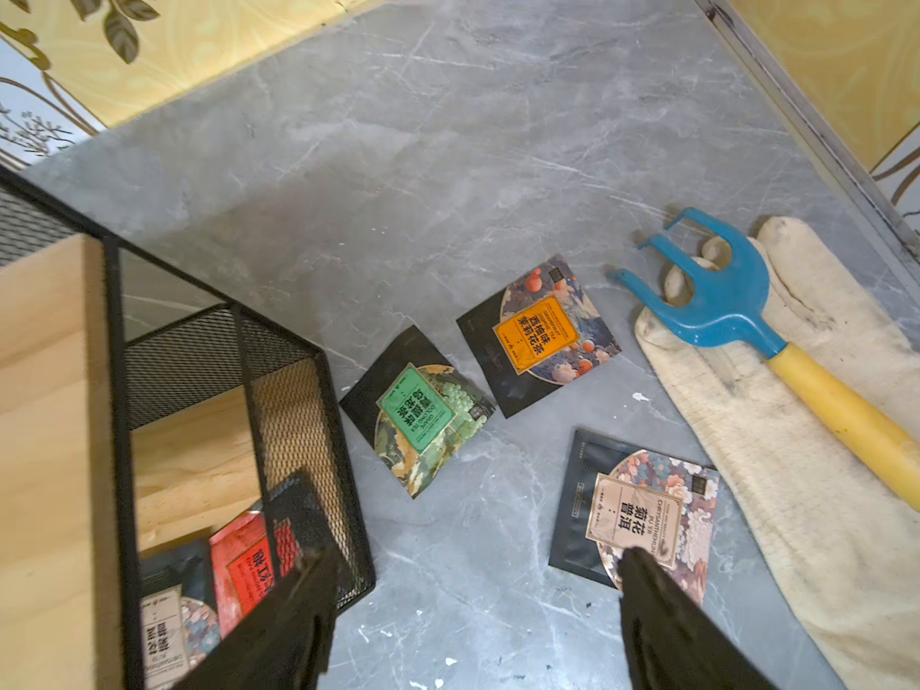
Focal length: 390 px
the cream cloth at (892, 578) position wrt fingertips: right by 23.2 centimeters, down by 11.5 centimeters and forward by 7.8 centimeters
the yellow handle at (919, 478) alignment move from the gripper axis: right by 23.3 centimeters and down by 5.9 centimeters
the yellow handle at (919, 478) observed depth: 20.2 centimeters
